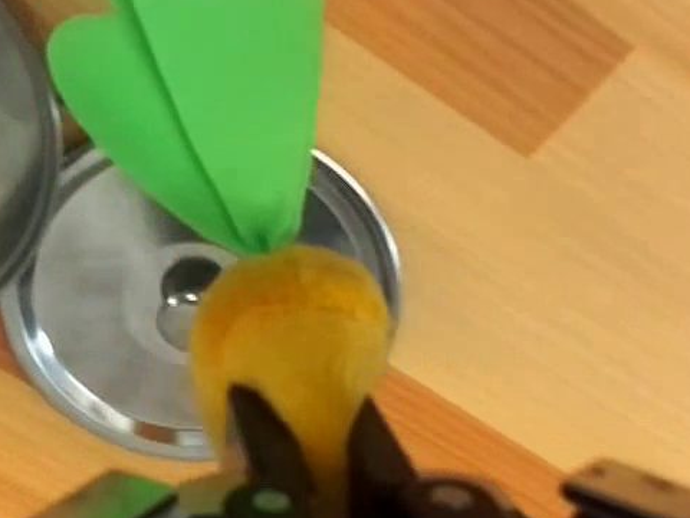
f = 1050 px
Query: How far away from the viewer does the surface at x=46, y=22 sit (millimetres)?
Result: In this image, the depth of the surface at x=46, y=22 is roughly 238 millimetres.
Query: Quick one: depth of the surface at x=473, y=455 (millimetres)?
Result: The distance between the camera and the surface at x=473, y=455 comes out to 299 millimetres.
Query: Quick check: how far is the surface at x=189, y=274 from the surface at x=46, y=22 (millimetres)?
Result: In the real scene, the surface at x=189, y=274 and the surface at x=46, y=22 are separated by 70 millimetres, point to point.
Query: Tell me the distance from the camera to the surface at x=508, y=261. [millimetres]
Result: The image puts the surface at x=508, y=261 at a depth of 275 millimetres.
